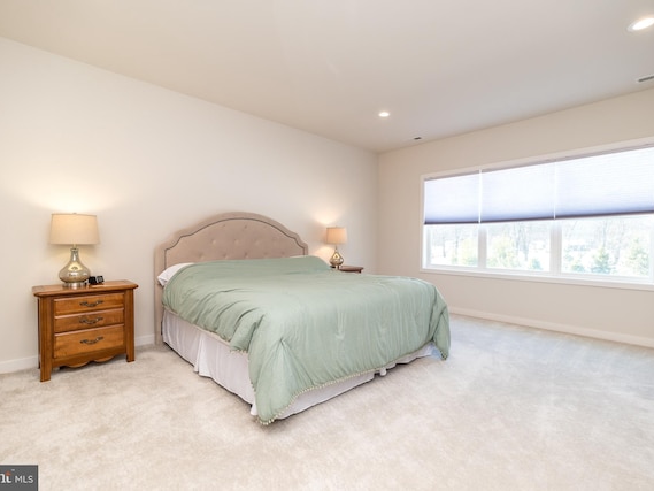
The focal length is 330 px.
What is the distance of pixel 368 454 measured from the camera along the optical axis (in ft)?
5.42

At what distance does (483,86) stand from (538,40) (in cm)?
76

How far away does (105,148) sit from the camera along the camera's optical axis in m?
3.05

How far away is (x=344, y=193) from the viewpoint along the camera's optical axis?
531 cm

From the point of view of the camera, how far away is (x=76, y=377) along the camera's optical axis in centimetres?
250

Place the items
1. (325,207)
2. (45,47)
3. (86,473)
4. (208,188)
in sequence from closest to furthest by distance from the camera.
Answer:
(86,473) → (45,47) → (208,188) → (325,207)

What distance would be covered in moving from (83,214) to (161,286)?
95cm

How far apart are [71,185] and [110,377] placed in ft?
5.50

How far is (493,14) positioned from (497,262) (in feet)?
10.5

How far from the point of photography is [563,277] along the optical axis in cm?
397

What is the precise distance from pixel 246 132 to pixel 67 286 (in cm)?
248

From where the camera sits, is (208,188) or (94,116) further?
(208,188)

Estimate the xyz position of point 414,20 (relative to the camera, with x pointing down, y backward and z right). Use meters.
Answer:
(-1.56, -2.29, 0.60)

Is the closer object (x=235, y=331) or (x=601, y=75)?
(x=235, y=331)

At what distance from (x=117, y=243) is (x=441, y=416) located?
310 centimetres

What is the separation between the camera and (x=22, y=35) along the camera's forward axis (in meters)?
2.52

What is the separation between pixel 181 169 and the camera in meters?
3.54

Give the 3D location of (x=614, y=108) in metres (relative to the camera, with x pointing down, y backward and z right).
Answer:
(-1.46, -3.54, 3.07)

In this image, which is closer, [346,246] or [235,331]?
[235,331]

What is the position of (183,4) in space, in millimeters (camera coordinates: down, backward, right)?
(-1576, -2158, -940)

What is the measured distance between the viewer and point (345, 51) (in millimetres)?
2651

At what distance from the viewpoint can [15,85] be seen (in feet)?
8.60

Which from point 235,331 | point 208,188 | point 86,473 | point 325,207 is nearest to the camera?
point 86,473
